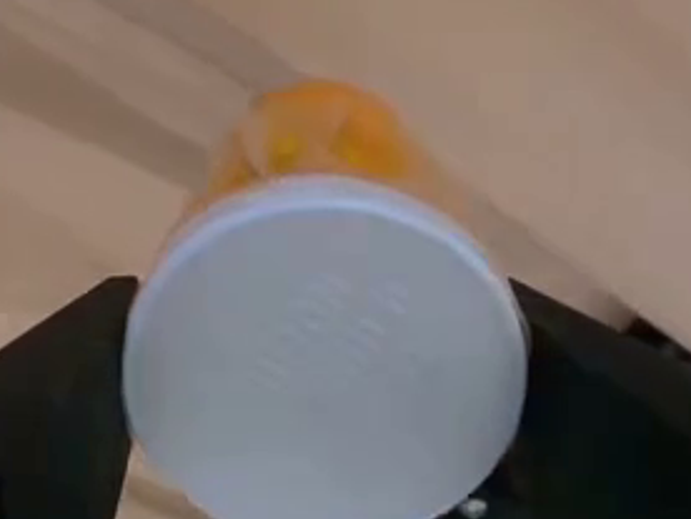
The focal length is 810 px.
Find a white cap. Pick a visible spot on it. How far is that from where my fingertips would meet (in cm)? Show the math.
Where the fingertips would meet: pixel (321, 307), depth ≈ 10.9 cm
White cap: pixel (324, 354), depth ≈ 8.9 cm
Ahead = object depth - fingertip depth = 8.9 - 10.9 = -2.0 cm
Right of the fingertips ≈ -0.2 cm
Down from the fingertips ≈ 0.2 cm
Total distance = √(ahead² + right² + down²) = √((-2.0)² + (-0.2)² + 0.2²) = 2.0 cm
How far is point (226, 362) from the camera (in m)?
0.089
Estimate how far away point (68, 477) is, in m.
0.074
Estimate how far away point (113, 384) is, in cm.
8.7
